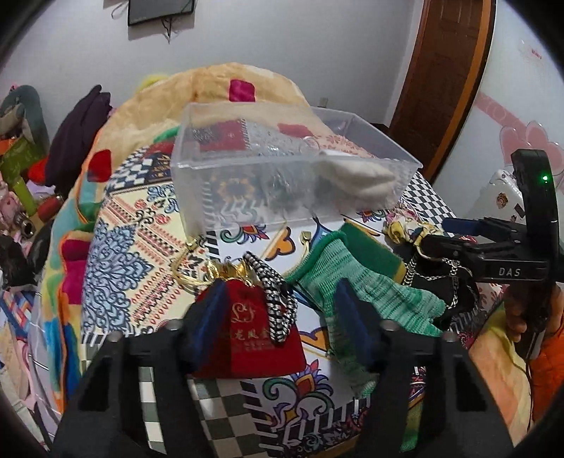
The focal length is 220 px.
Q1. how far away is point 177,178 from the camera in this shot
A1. 5.2 inches

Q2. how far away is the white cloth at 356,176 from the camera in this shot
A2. 7.5 inches

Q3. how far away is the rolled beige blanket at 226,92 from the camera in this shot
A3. 21.3 inches

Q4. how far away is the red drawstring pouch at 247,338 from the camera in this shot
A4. 4.6 inches

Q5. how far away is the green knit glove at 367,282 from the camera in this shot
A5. 4.9 inches

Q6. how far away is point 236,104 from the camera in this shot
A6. 9.6 inches

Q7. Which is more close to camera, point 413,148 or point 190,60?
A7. point 190,60

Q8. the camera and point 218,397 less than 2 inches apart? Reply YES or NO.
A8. NO

